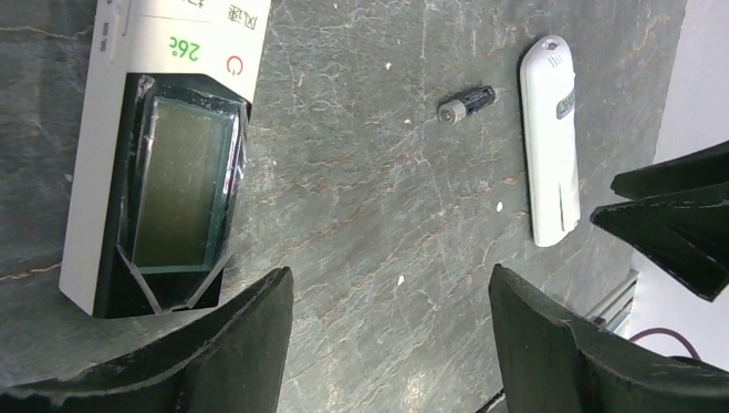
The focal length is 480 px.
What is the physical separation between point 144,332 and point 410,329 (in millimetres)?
136

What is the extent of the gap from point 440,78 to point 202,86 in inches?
5.22

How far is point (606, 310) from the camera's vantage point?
23.23 inches

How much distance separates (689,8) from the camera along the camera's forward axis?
62.7 centimetres

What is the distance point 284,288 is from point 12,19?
0.085 meters

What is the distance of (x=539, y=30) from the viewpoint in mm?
280

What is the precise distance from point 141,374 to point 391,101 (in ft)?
0.471

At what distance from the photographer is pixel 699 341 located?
0.659 m

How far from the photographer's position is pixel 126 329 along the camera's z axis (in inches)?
5.14

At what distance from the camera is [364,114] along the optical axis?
0.596 ft

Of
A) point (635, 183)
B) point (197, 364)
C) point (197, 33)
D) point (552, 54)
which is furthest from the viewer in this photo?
point (635, 183)

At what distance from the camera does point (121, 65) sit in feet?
0.322

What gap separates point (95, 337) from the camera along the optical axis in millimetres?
125

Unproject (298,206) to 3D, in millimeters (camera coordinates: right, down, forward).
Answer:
(-23, 0, 167)

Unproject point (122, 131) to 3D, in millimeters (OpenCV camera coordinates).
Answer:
(-48, -15, 98)

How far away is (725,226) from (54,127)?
11.45 inches

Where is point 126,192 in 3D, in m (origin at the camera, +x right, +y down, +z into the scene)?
(-0.048, -0.003, 0.099)

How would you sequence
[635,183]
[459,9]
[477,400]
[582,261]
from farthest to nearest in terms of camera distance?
1. [582,261]
2. [477,400]
3. [635,183]
4. [459,9]

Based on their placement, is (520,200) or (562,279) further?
(562,279)

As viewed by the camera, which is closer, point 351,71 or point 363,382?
point 351,71

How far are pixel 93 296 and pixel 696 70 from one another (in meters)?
0.762

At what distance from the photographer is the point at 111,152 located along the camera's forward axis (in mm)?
99

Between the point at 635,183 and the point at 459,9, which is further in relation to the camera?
the point at 635,183
